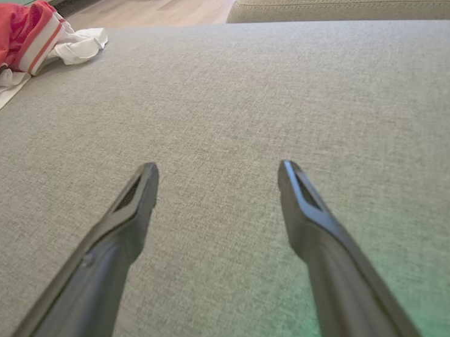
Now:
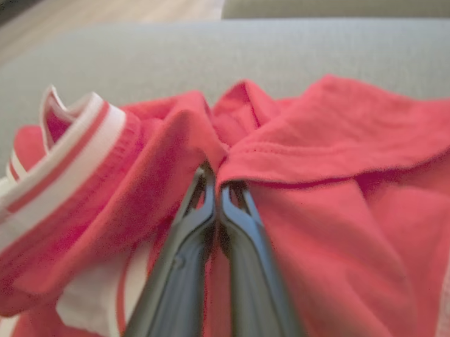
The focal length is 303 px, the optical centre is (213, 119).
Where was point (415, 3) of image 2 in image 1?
[408, 15]
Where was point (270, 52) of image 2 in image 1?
[261, 40]
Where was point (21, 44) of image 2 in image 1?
hidden
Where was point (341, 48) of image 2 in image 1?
[329, 36]
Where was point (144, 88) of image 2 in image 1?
[141, 69]
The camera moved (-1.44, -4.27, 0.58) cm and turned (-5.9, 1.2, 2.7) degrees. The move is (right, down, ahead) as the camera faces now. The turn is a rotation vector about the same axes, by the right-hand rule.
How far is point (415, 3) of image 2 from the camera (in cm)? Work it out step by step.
Match in image 1: (408, 15)
Lens distortion: small
With the camera's turn undone = (408, 15) rotated by (5.9, -1.2, -2.7) degrees = (401, -29)
Disparity in y = -29 - 3 = -32 px
Pixels from centre = -29 - 119 = -148 px
Depth = (focal length * move down - pixels from centre * move ahead) / disparity = (303 * (-4.27) - (-148) * 0.58) / (-32) = (-1293.81 - (-85.84)) / (-32) = -1207.97 / (-32) = 37.7 cm
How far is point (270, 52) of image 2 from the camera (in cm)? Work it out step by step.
Match in image 1: (261, 40)
Lens distortion: small
With the camera's turn undone = (261, 40) rotated by (5.9, -1.2, -2.7) degrees = (251, 4)
Disparity in y = 4 - 52 = -48 px
Pixels from centre = 4 - 119 = -115 px
Depth = (focal length * move down - pixels from centre * move ahead) / disparity = (303 * (-4.27) - (-115) * 0.58) / (-48) = (-1293.81 - (-66.7)) / (-48) = -1227.11 / (-48) = 25.6 cm
